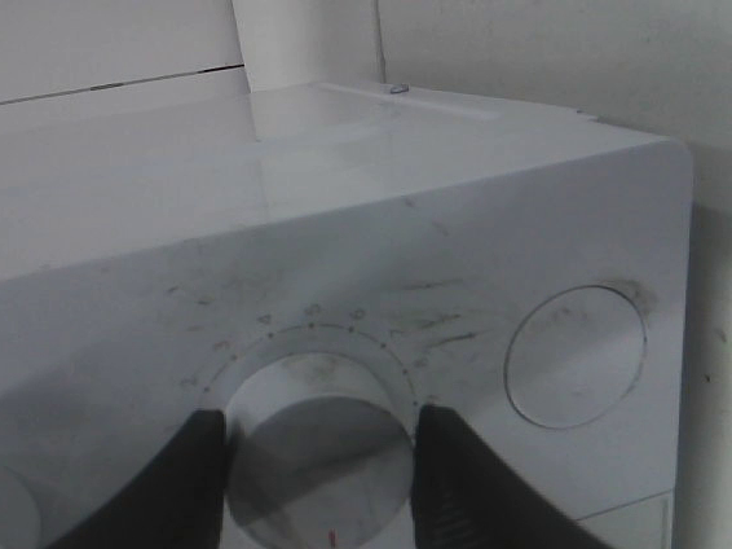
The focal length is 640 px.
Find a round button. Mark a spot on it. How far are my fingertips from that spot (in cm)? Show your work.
Where the fingertips would meet: at (319, 453), depth ≈ 12.0 cm
Round button: at (574, 355), depth ≈ 15.0 cm
Forward = object depth − fingertip depth = 15.0 − 12.0 = 3.0 cm
Right of the fingertips ≈ 5.9 cm
Down from the fingertips ≈ -1.5 cm
Distance = √(forward² + right² + down²) = √(3.0² + 5.9² + (-1.5)²) = 6.8 cm
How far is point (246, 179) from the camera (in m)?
0.164
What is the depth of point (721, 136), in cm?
15.1
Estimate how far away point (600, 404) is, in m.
0.156
